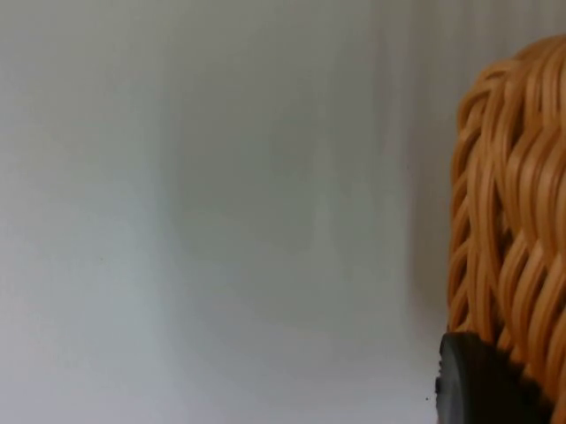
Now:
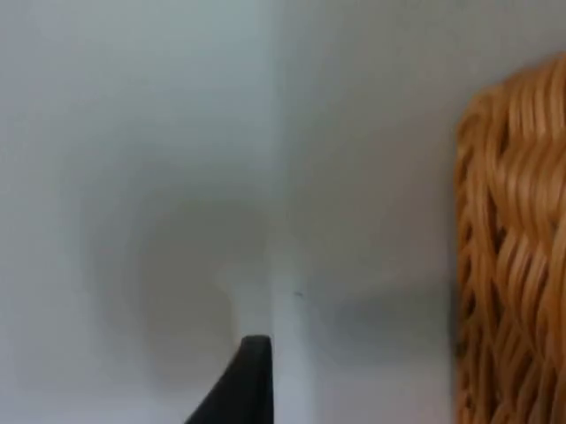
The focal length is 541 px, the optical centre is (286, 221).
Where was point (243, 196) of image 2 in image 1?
out of view
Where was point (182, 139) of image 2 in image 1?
out of view
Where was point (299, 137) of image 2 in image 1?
out of view
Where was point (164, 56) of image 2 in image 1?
out of view
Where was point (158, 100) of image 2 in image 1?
out of view
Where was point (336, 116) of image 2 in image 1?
out of view
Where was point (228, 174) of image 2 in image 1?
out of view
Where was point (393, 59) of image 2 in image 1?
out of view
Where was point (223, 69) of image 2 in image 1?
out of view
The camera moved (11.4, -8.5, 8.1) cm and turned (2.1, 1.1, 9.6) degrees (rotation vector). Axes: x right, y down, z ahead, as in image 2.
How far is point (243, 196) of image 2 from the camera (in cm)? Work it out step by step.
In image 1: out of view, so can't triangulate
Estimated depth ≈ 12.7 cm
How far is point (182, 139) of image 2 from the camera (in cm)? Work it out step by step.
In image 1: out of view, so can't triangulate
Estimated depth ≈ 11.8 cm
